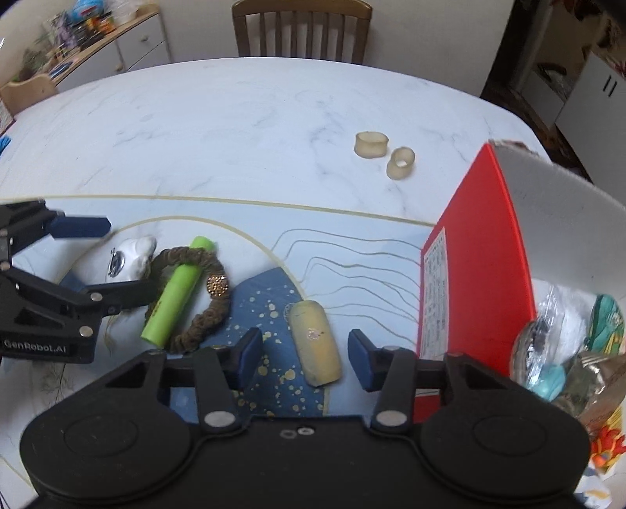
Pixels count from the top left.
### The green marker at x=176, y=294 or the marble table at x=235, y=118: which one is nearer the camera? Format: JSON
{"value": "green marker"}

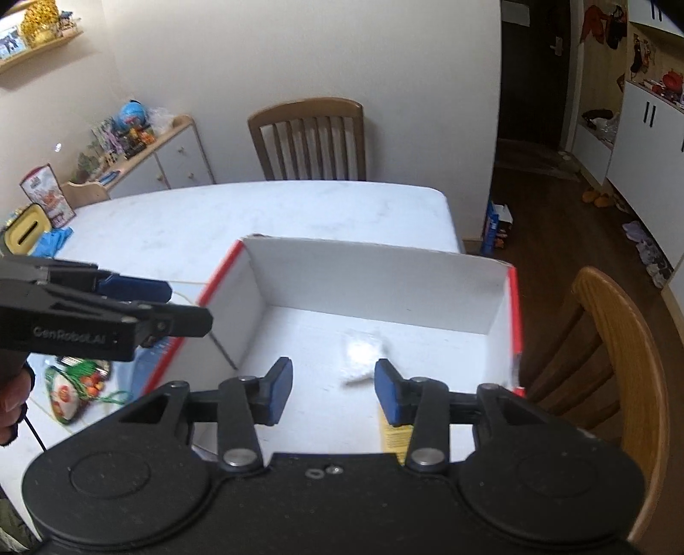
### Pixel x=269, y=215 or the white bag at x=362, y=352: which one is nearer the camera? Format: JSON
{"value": "white bag at x=362, y=352"}

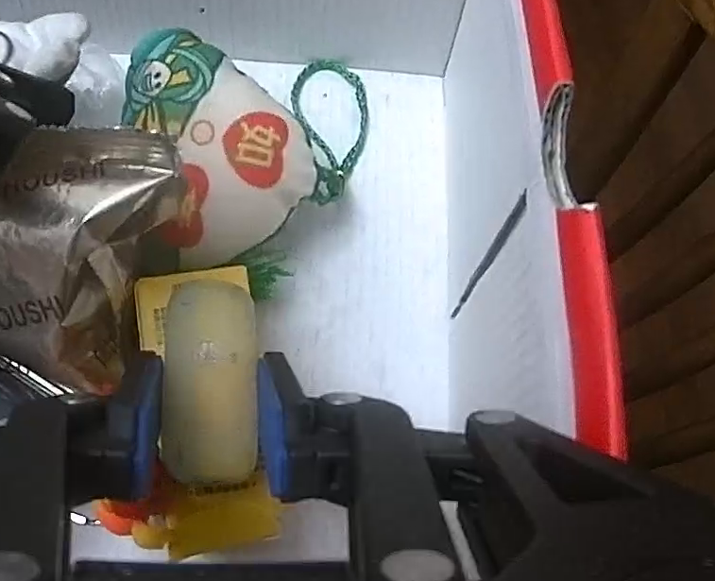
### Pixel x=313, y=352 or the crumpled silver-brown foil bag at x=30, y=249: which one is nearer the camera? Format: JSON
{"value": "crumpled silver-brown foil bag at x=30, y=249"}

